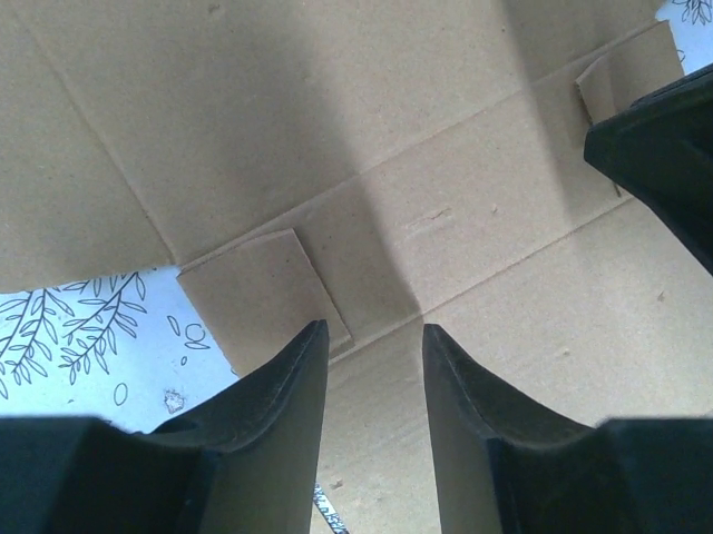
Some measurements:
(1) Range to the surface at column 560, row 347?
Solution: around 6.5 inches
(2) Range to the surface at column 211, row 88?
Solution: around 5.5 inches
(3) Range to the surface at column 567, row 126?
Solution: around 6.0 inches
(4) Range to the surface at column 701, row 330?
Solution: around 6.7 inches
